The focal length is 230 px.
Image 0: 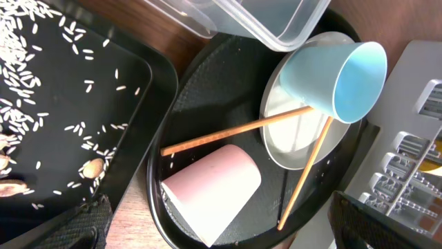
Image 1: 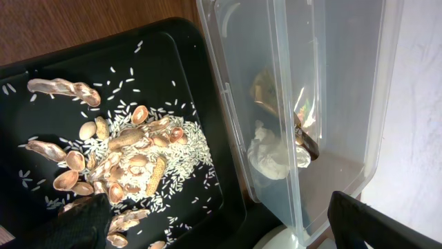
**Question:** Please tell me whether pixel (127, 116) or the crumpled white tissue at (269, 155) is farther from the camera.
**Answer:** the crumpled white tissue at (269, 155)

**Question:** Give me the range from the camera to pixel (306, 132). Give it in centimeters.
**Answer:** approximately 38.9 cm

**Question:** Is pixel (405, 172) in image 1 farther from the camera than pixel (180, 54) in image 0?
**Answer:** yes

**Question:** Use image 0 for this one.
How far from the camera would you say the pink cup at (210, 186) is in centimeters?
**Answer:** approximately 20.5 cm

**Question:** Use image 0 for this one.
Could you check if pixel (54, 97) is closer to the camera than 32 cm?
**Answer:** yes

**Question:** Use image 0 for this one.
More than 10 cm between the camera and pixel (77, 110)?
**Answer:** yes

